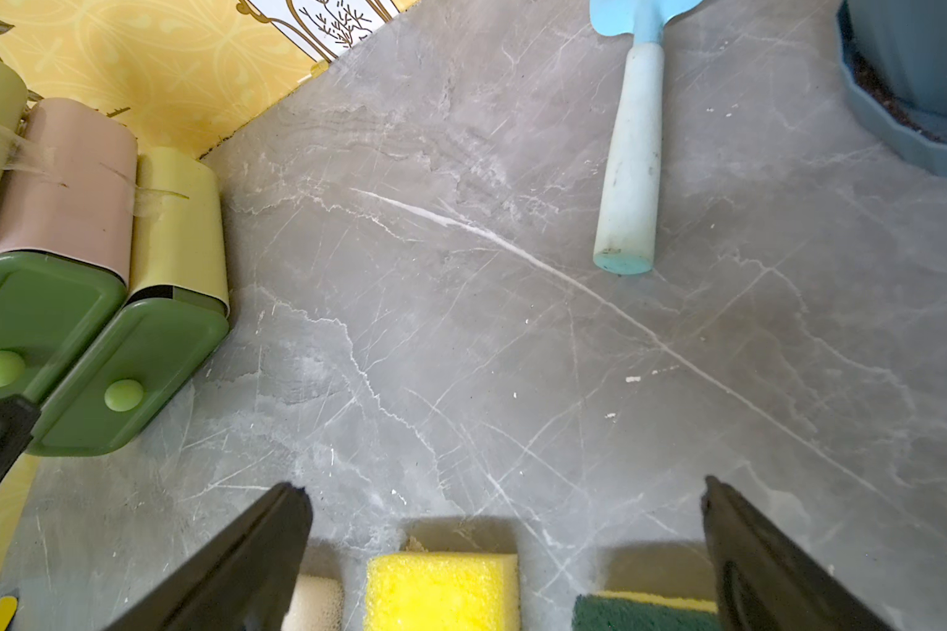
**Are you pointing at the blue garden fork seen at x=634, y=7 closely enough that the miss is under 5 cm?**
no

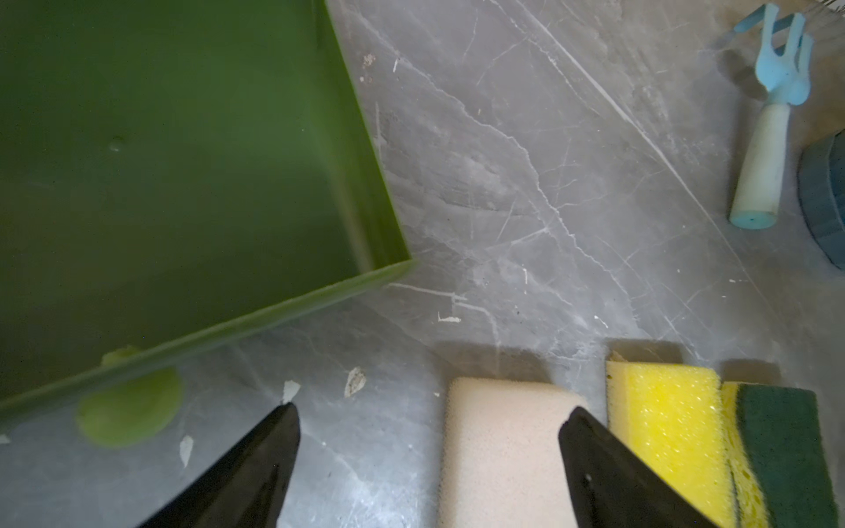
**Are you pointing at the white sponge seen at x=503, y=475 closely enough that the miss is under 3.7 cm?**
no

